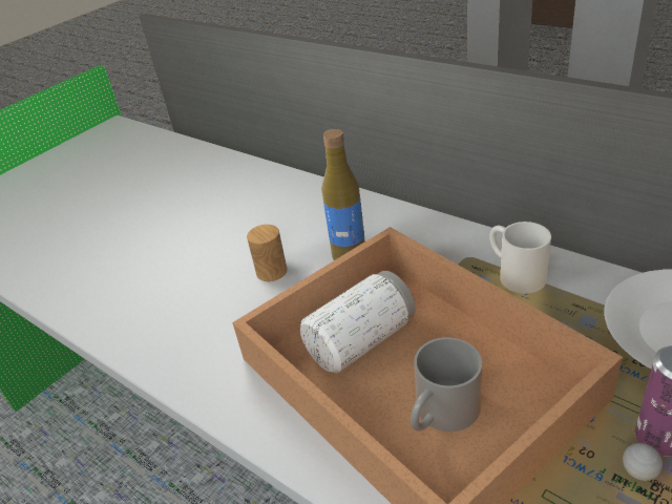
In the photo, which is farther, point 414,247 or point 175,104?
point 175,104

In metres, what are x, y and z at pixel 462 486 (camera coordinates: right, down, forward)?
(0.144, 0.267, 0.720)

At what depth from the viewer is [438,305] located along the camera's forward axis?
3.149ft

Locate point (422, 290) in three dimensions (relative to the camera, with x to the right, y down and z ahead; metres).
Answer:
(0.135, 0.060, 0.990)

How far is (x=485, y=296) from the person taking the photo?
34.61 inches

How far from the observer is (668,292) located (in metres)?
0.92

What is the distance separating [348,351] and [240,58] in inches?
37.01

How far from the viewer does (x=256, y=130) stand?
1.64 metres

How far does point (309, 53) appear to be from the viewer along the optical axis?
54.08 inches

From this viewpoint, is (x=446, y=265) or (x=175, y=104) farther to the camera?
(x=175, y=104)

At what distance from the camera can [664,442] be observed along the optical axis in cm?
70.4

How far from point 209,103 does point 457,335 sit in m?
1.07

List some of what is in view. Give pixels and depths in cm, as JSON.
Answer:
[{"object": "mug", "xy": [522, 261], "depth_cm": 92.6}, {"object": "ball", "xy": [643, 461], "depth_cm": 68.2}, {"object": "cylinder", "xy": [267, 252], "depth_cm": 102.0}]

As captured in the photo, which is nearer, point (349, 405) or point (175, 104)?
point (349, 405)

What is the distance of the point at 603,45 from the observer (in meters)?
2.58

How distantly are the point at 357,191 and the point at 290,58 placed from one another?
1.824ft

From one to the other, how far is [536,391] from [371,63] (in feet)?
2.48

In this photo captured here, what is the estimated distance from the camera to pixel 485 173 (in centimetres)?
126.1
